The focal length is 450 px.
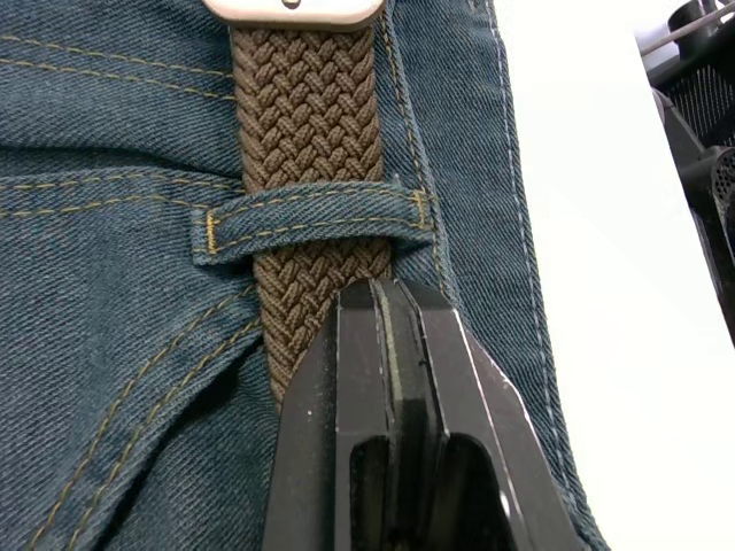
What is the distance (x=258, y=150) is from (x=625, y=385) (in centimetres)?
11.0

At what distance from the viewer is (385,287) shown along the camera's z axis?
3.38 inches

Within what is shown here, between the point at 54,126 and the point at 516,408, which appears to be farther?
the point at 54,126

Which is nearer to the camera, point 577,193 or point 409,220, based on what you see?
point 409,220

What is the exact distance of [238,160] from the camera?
0.336 ft

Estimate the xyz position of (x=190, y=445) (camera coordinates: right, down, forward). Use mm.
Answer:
(-31, 31, 80)

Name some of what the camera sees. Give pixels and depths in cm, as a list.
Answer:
- belt (304, 103): 9.4 cm

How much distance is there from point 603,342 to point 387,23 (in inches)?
3.97

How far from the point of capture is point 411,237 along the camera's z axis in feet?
0.32

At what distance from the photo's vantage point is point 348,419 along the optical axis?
2.24 inches

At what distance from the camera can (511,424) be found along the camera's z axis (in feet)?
0.19

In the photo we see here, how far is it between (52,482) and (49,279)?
38 mm

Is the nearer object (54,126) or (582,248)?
(54,126)

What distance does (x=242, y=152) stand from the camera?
0.10 metres

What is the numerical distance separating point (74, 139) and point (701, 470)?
172 mm

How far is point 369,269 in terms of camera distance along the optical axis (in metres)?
0.09

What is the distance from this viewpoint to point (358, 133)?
96 millimetres

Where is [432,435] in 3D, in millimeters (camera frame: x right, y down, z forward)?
(9, 21, 59)
